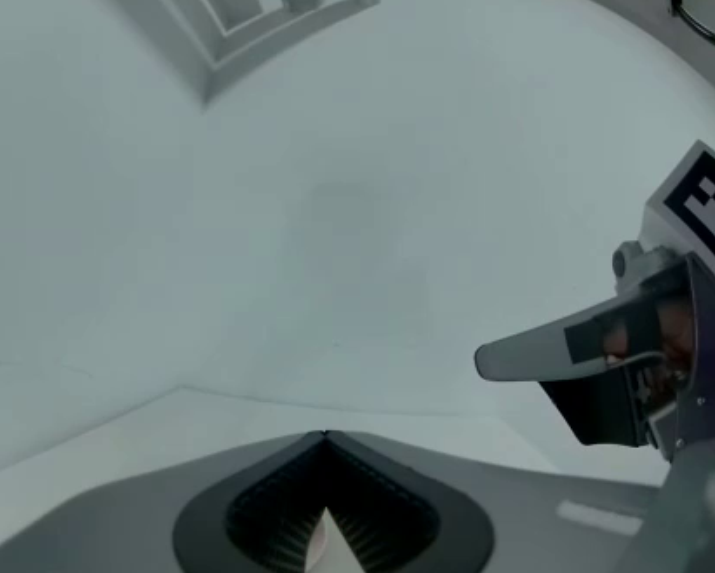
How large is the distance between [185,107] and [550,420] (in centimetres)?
127.7

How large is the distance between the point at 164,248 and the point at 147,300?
0.13 metres

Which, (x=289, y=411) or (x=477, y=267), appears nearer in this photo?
(x=289, y=411)

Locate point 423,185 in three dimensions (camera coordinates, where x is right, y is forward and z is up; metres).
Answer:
(0.160, 0.614, 0.244)

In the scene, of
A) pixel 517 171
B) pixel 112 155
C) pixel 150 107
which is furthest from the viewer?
pixel 517 171

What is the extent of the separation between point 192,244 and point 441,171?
25.93 inches

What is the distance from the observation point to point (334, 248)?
61.0 cm

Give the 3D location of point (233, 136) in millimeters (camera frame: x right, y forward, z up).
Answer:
(-333, 637, 424)

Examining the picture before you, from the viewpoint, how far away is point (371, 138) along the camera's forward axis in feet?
2.05

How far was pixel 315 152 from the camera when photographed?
2.060ft

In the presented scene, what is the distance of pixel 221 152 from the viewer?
2.079ft

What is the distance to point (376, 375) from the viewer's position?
0.59m

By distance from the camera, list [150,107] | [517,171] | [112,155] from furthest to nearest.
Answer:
[517,171]
[150,107]
[112,155]

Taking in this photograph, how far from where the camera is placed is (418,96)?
631 mm

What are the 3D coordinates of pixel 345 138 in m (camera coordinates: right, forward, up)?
(-0.026, 0.628, 0.378)

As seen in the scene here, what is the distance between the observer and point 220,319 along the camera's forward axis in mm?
603

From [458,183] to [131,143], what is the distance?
73.1 cm

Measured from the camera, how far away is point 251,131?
63.7 centimetres

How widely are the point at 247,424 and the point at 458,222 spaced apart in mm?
638

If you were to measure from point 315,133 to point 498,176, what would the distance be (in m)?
0.47

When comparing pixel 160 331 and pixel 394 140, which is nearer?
pixel 160 331

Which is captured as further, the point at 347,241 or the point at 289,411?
the point at 347,241

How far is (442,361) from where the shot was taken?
0.59 metres
